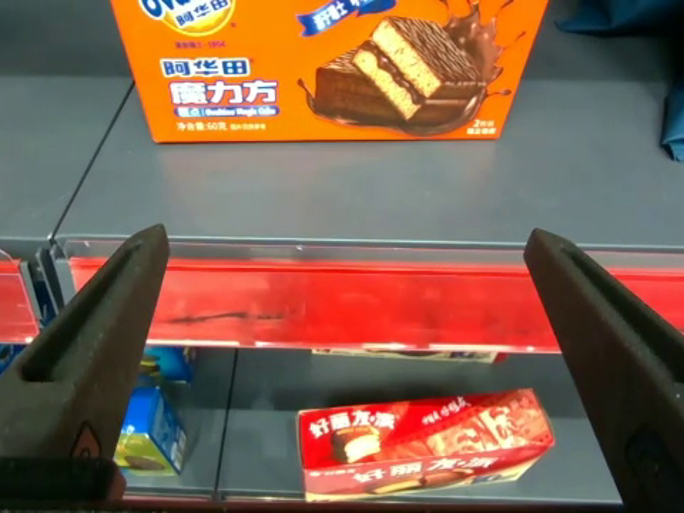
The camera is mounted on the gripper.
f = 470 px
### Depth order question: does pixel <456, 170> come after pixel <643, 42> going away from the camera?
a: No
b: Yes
a

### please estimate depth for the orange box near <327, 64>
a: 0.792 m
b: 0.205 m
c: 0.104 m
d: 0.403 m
b

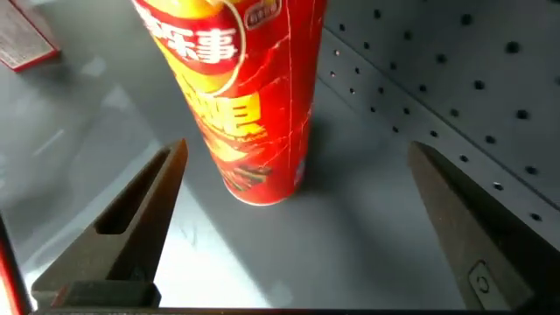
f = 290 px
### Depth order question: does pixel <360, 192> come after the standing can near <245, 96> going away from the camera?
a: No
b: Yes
b

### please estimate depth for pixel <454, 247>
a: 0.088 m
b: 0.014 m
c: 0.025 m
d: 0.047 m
a

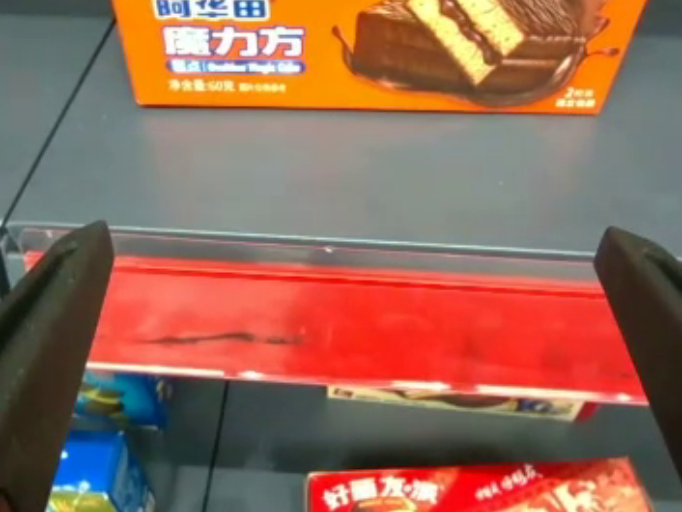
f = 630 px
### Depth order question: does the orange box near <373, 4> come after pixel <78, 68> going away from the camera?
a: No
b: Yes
a

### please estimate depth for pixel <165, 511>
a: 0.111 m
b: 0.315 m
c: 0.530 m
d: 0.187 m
c

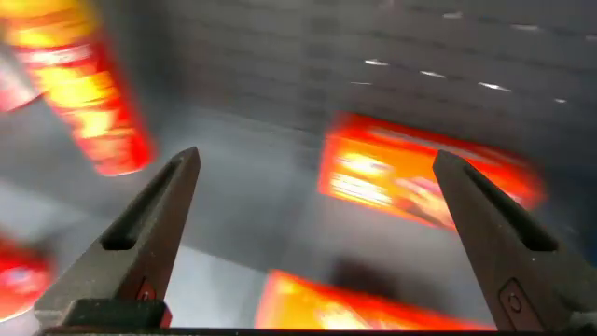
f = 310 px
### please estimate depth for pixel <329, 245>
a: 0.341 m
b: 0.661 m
a

